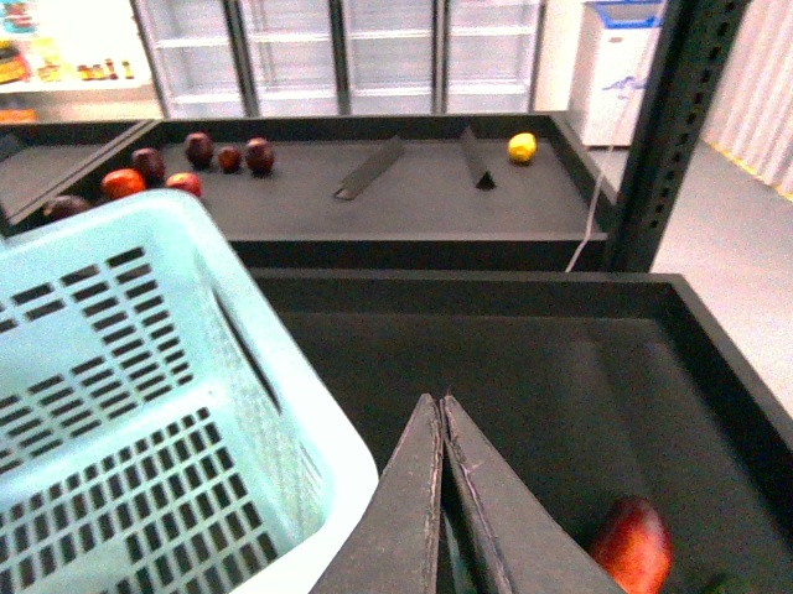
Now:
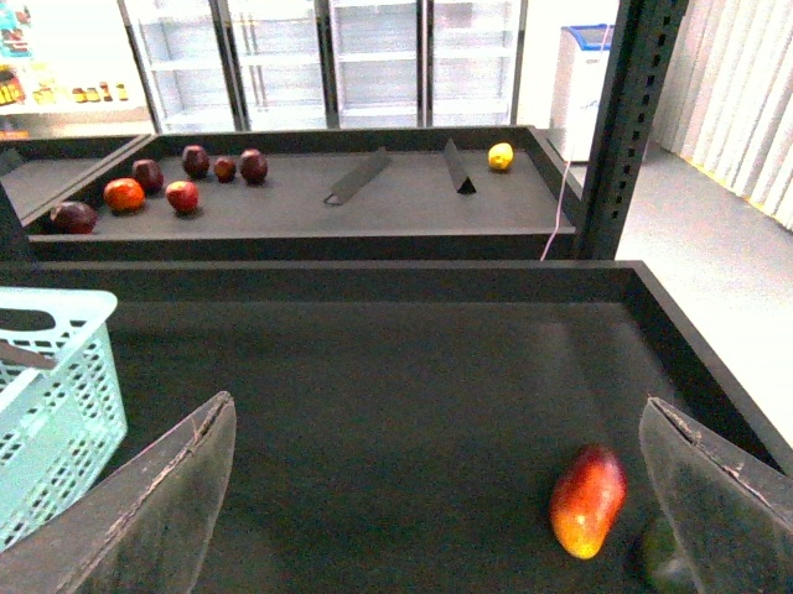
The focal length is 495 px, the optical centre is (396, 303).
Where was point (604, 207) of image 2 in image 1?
[641, 215]
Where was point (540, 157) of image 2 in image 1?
[564, 148]
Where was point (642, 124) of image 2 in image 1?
[692, 125]
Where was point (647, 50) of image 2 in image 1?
[704, 41]
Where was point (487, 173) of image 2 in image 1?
[507, 166]
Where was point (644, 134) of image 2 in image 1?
[693, 136]
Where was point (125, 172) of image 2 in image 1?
[125, 162]
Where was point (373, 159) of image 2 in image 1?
[386, 148]
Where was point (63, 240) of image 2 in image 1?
hidden
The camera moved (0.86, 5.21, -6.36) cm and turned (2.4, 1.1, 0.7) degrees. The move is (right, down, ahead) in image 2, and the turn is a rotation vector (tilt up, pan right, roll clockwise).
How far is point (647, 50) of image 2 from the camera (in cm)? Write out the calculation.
Same point in image 1: (704, 41)
Lens distortion: small
With the camera's turn undone = (704, 41) rotated by (-2.4, -1.1, -0.7) degrees = (682, 66)
Parallax in x = 682 - 647 = 35 px
Pixels from centre = 682 - 396 = 286 px
Depth = (focal length * move right - pixels from centre * move ahead) / parallax = (495 * 0.86 - 286 * (-6.36)) / 35 = (425.7 - (-1818.96)) / 35 = 2244.66 / 35 = 64.1 cm
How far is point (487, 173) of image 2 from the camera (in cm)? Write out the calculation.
Same point in image 1: (507, 166)
Lens distortion: small
With the camera's turn undone = (507, 166) rotated by (-2.4, -1.1, -0.7) degrees = (494, 187)
Parallax in y = 187 - 173 = 14 px
Pixels from centre = 187 - 303 = -116 px
Depth = (focal length * move down - pixels from centre * move ahead) / parallax = (495 * 5.21 - (-116) * (-6.36)) / 14 = (2578.95 - 737.76) / 14 = 1841.19 / 14 = 131.5 cm
